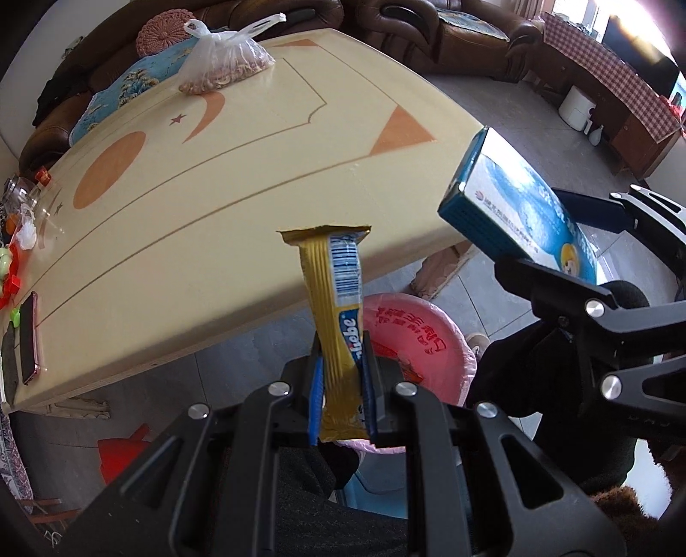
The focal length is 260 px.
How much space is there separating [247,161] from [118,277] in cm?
21.8

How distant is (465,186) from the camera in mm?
86

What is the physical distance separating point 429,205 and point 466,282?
539 mm

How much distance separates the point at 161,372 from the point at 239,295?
0.673m

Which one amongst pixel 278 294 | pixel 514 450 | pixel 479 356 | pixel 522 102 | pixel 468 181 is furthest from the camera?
pixel 522 102

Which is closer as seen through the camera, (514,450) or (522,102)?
(514,450)

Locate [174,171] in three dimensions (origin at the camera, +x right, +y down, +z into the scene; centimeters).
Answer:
(-23.7, -14.7, 29.5)

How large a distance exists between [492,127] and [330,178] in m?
1.262

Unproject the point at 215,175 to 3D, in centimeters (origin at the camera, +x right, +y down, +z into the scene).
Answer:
(-16.0, -12.5, 28.4)

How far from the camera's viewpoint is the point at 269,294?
22.6 cm

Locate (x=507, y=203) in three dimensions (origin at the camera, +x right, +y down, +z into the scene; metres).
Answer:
(0.066, -0.029, 0.089)

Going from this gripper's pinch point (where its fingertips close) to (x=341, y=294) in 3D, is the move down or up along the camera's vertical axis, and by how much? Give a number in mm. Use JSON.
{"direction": "up", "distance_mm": 28}

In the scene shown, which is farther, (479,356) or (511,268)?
(479,356)

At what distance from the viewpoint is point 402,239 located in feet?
0.803

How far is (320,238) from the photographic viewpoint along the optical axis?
0.103 m

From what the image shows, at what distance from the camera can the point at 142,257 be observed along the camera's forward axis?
0.794 ft

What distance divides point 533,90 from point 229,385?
276.1cm

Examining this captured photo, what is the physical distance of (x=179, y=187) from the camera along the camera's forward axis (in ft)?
0.920

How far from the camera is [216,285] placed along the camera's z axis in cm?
22.8

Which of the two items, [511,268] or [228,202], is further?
[228,202]

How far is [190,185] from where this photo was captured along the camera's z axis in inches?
11.03

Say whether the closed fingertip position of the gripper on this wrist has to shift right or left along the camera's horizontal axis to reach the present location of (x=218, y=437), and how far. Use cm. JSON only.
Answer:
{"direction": "left", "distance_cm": 3.7}

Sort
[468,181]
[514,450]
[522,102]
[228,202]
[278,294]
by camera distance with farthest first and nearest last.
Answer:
[522,102] → [228,202] → [278,294] → [468,181] → [514,450]

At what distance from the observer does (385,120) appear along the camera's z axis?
318 mm

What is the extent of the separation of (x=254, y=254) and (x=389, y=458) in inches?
23.71

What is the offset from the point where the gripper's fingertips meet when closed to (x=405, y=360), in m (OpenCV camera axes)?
(0.138, 0.153, 0.426)

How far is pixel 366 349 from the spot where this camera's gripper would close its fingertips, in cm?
3.3
